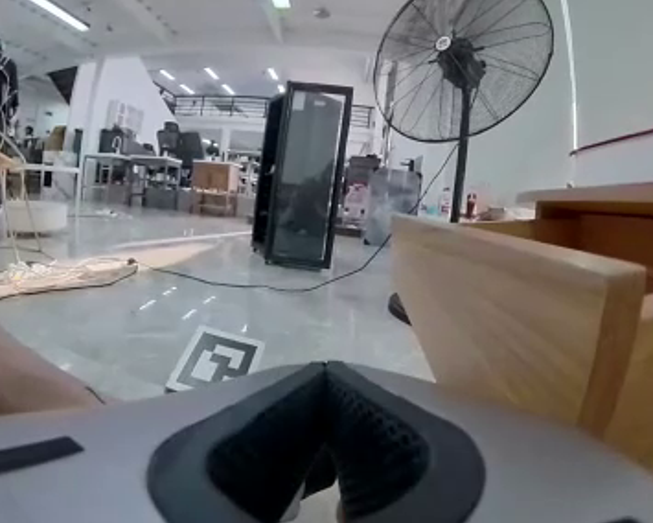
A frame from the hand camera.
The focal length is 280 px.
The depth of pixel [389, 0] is 95 in.
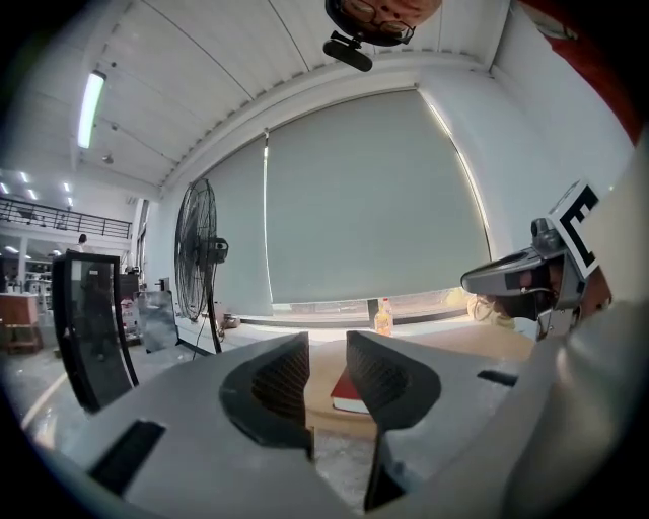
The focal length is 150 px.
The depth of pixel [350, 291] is 42 in.
